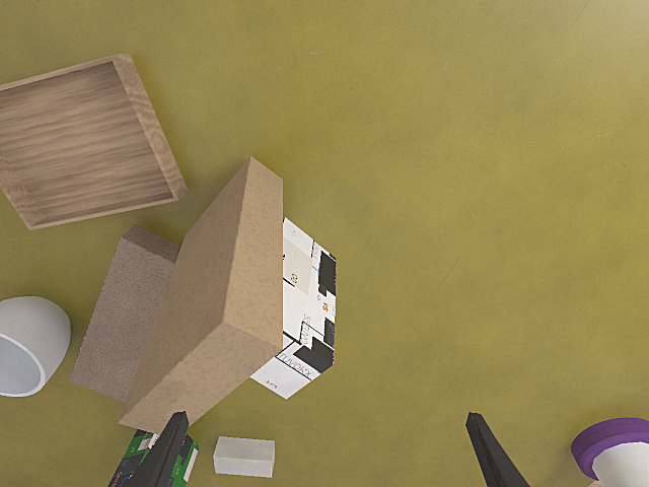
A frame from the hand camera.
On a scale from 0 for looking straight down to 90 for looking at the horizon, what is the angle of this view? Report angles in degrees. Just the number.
30
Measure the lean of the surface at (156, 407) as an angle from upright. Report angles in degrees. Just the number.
80
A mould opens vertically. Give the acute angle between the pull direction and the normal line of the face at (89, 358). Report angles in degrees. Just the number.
0
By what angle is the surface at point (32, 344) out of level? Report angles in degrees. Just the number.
90
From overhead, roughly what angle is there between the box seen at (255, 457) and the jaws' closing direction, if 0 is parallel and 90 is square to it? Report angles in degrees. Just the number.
4
